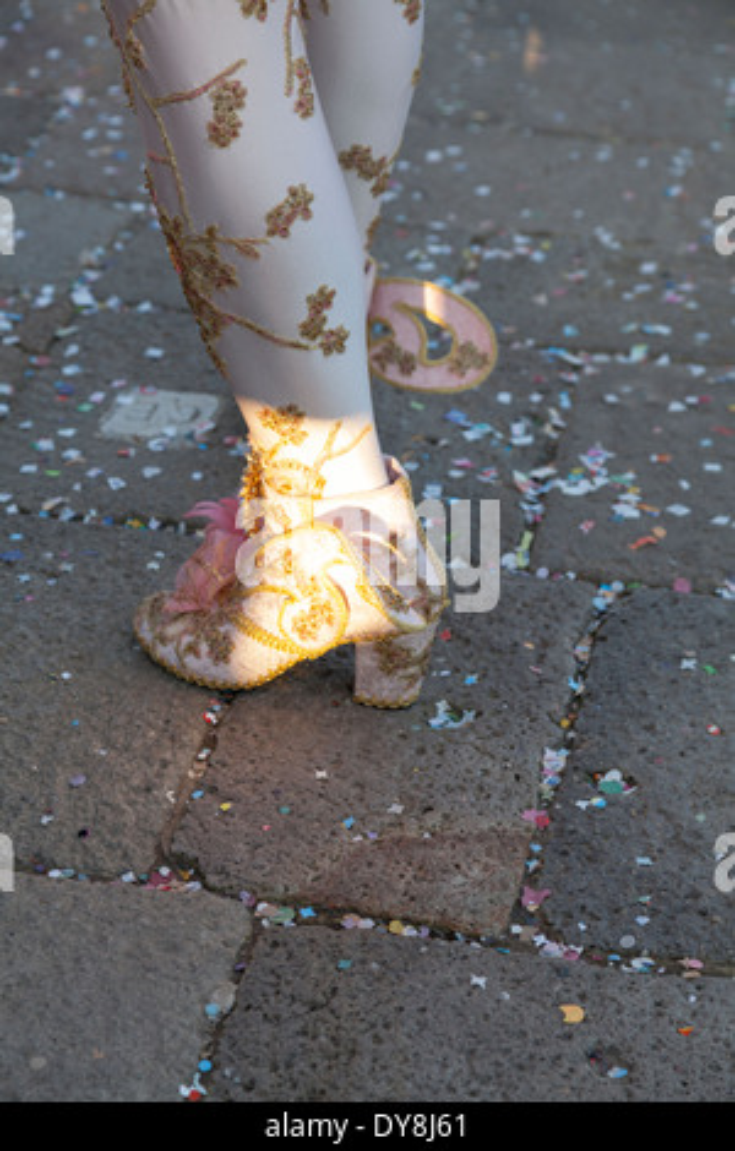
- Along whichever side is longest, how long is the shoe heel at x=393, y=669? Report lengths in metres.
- Maybe 0.07 m.
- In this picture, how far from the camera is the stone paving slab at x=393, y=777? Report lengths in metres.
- Looks like 1.50 m.
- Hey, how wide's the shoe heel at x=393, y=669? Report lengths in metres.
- roughly 0.05 m
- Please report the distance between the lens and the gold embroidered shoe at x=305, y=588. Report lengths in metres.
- The depth is 1.47 m.
